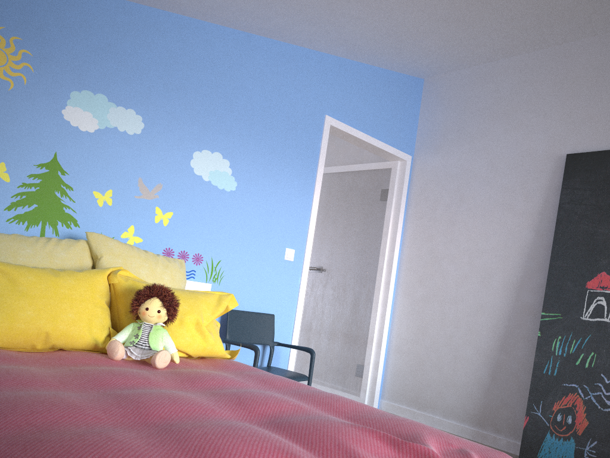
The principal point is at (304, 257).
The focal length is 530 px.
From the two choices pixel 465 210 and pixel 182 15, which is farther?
pixel 465 210

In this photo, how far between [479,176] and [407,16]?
4.61 ft

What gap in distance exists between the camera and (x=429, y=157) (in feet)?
14.4

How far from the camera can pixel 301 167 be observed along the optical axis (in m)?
3.67

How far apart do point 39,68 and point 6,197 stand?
638 millimetres

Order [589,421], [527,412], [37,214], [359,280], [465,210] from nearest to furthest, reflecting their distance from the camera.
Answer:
[37,214] < [589,421] < [527,412] < [465,210] < [359,280]

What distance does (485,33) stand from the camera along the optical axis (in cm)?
344

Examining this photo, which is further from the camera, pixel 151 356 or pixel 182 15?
pixel 182 15

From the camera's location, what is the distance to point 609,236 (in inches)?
126

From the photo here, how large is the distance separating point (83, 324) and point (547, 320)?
2.71 m

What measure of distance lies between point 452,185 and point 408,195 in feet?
1.38

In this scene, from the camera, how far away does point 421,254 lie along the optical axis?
14.1 ft

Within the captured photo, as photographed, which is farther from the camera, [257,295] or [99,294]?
[257,295]

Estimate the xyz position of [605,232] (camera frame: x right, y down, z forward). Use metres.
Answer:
(1.83, -0.16, 3.21)

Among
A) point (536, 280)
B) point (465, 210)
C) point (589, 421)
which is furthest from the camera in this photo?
point (465, 210)

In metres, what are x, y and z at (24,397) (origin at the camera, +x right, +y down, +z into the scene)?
(-0.68, 0.34, 1.27)

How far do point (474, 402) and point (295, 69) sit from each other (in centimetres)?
263

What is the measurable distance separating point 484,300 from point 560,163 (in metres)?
1.07

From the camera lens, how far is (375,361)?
433 centimetres

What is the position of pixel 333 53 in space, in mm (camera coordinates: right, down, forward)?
(208, -1467, 3795)

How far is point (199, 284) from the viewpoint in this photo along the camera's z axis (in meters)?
3.07

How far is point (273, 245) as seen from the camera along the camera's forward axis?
11.6 feet

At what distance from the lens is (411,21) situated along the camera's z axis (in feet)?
10.5
